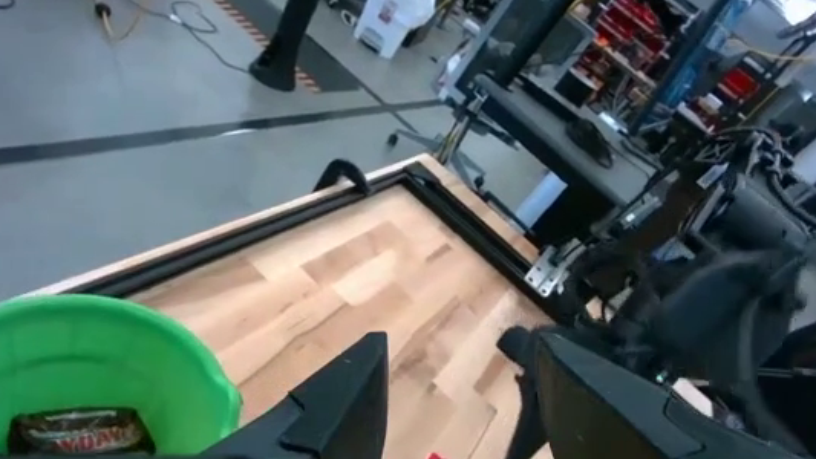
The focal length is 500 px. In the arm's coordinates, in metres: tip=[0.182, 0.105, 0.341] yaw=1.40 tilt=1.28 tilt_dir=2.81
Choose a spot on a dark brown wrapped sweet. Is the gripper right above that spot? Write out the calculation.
Dark brown wrapped sweet: at (74, 433)
Going straight down, the gripper lands: below the image
Offset right in the image ≈ -0.113 m
Offset up in the image ≈ 0.115 m
Image right, in the arm's axes = (cos(yaw), sin(yaw)) = (cos(1.40), sin(1.40)) = (0.170, 0.985)
Image up, in the arm's axes = (-sin(yaw), cos(yaw)) = (-0.985, 0.170)
Move = offset right × image right + offset up × image up = -0.113 × (0.170, 0.985) + 0.115 × (-0.985, 0.170) = (-0.132, -0.092) m
New position = tip + move = (0.182, 0.105) + (-0.132, -0.092) = (0.050, 0.013) m
Distance to move = √((-0.132)² + (-0.092)²) = 0.161 m
Lined up (within 0.02 m)? 0.161 ≥ 0.02, so no
